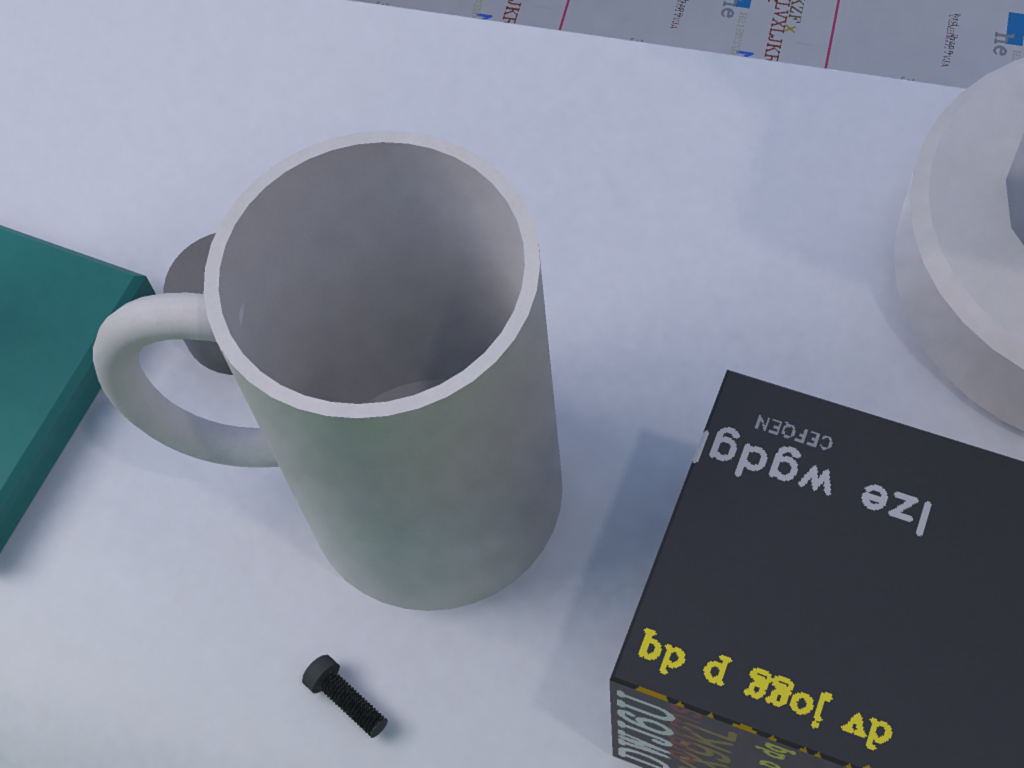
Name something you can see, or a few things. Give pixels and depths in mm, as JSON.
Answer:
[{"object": "mug", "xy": [375, 320], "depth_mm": 368}]

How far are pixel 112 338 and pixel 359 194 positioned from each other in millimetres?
61

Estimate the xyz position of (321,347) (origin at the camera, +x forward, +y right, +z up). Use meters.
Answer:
(0.362, -0.047, 0.009)

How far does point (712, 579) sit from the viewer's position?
0.30 metres

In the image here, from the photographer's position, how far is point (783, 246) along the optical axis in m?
0.42

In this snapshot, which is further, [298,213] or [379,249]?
[379,249]

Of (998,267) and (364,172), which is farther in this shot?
(998,267)

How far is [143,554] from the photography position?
38.7cm

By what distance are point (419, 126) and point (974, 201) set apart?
0.540ft

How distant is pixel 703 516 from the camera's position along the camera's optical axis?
312mm

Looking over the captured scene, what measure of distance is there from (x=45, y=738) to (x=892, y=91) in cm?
29.8

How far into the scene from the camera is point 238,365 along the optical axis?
28.5 cm

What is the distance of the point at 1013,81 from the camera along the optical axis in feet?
1.30

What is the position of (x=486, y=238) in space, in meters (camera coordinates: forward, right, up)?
(0.325, -0.006, 0.032)

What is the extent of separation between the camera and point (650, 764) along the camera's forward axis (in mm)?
345

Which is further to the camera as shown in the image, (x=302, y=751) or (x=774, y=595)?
(x=302, y=751)

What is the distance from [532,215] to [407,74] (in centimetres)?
6.7

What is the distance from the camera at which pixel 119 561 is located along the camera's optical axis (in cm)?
38.6
